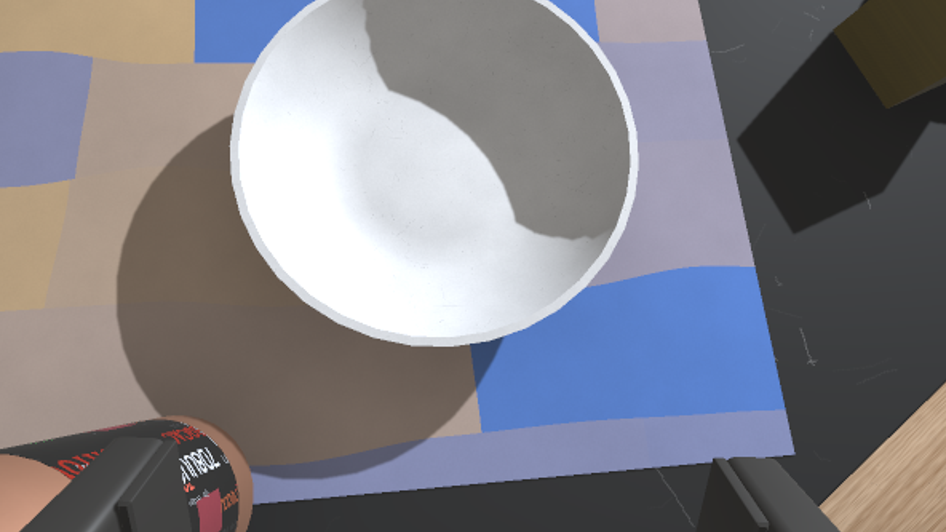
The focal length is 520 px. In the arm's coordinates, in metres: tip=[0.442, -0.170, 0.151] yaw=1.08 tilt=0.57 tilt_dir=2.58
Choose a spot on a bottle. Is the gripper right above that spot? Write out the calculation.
Bottle: at (37, 472)
Where the gripper would land: (432, 429)
Gap right in the image ≈ -0.079 m
Gap up in the image ≈ 0.000 m
Image right, in the arm's axes = (cos(yaw), sin(yaw)) = (cos(1.08), sin(1.08)) = (0.471, 0.882)
Image up, in the arm's axes = (-sin(yaw), cos(yaw)) = (-0.882, 0.471)
Move = gap right × image right + gap up × image up = -0.079 × (0.471, 0.882) + 0.000 × (-0.882, 0.471) = (-0.037, -0.070) m
Target = tip + move = (0.442, -0.170) + (-0.037, -0.070) = (0.405, -0.240) m
Length of the move = √((-0.037)² + (-0.070)²) = 0.079 m
Lined up (within 0.02 m)? 0.079 ≥ 0.02, so no
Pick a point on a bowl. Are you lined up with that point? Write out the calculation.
Bowl: at (433, 157)
Where the gripper would land: (432, 429)
Gap right in the image ≈ -0.003 m
Gap up in the image ≈ 0.105 m
Image right, in the arm's axes = (cos(yaw), sin(yaw)) = (cos(1.08), sin(1.08)) = (0.471, 0.882)
Image up, in the arm's axes = (-sin(yaw), cos(yaw)) = (-0.882, 0.471)
Move = gap right × image right + gap up × image up = -0.003 × (0.471, 0.882) + 0.105 × (-0.882, 0.471) = (-0.094, 0.047) m
Target = tip + move = (0.442, -0.170) + (-0.094, 0.047) = (0.348, -0.123) m
Length of the move = √((-0.094)² + 0.047²) = 0.105 m
Lined up (within 0.02 m)? 0.105 ≥ 0.02, so no
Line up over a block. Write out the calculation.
Block: at (910, 31)
Where the gripper would land: (432, 429)
Gap right in the image ≈ 0.188 m
Gap up in the image ≈ 0.162 m
Image right, in the arm's axes = (cos(yaw), sin(yaw)) = (cos(1.08), sin(1.08)) = (0.471, 0.882)
Image up, in the arm's axes = (-sin(yaw), cos(yaw)) = (-0.882, 0.471)
Move = gap right × image right + gap up × image up = 0.188 × (0.471, 0.882) + 0.162 × (-0.882, 0.471) = (-0.054, 0.242) m
Target = tip + move = (0.442, -0.170) + (-0.054, 0.242) = (0.388, 0.072) m
Length of the move = √((-0.054)² + 0.242²) = 0.248 m
Lined up to begin with (within 0.02 m)? 0.248 ≥ 0.02, so no
